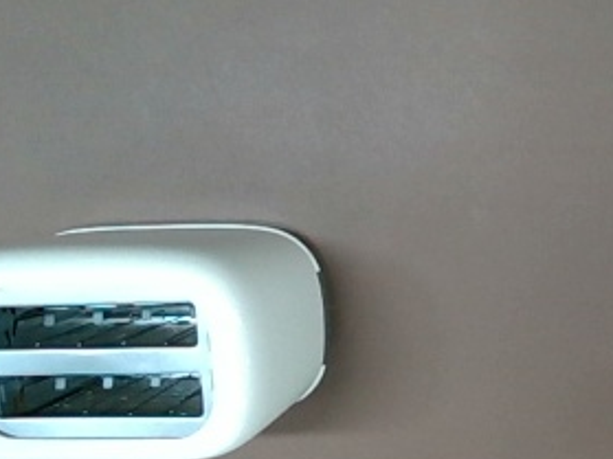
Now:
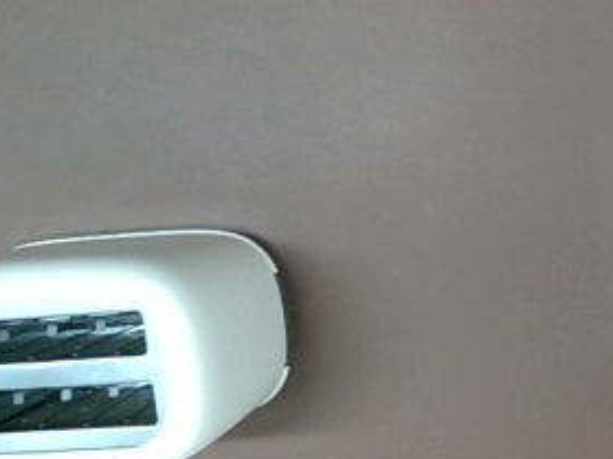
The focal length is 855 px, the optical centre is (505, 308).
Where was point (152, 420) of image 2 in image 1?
[198, 412]
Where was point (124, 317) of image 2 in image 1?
[169, 308]
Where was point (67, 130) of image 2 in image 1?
[117, 120]
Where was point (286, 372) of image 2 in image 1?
[323, 370]
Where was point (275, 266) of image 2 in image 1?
[318, 264]
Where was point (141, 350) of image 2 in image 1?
[190, 341]
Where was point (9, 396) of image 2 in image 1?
[51, 381]
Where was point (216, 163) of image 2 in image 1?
[264, 160]
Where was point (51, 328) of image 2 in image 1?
[97, 315]
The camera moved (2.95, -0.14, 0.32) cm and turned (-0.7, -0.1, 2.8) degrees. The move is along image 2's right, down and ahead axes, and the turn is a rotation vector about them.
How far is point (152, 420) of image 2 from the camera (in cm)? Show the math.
Same point in image 1: (198, 412)
Lens distortion: small
With the camera's turn undone = (198, 412) rotated by (0.7, 0.1, -2.8) degrees = (205, 416)
Shift in x = 205 - 152 = 53 px
Pixels from centre = 205 - 505 = -300 px
Depth = (focal length * move right - pixels from centre * move ahead) / shift = (855 * 2.95 - (-300) * 0.32) / 53 = (2522.25 - (-96)) / 53 = 2618.25 / 53 = 49.4 cm
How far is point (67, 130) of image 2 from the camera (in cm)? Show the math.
Same point in image 1: (117, 120)
Lens distortion: small
With the camera's turn undone = (117, 120) rotated by (0.7, 0.1, -2.8) degrees = (109, 128)
Shift in x = 109 - 67 = 42 px
Pixels from centre = 109 - 505 = -396 px
Depth = (focal length * move right - pixels from centre * move ahead) / shift = (855 * 2.95 - (-396) * 0.32) / 42 = (2522.25 - (-126.72)) / 42 = 2648.97 / 42 = 63.1 cm
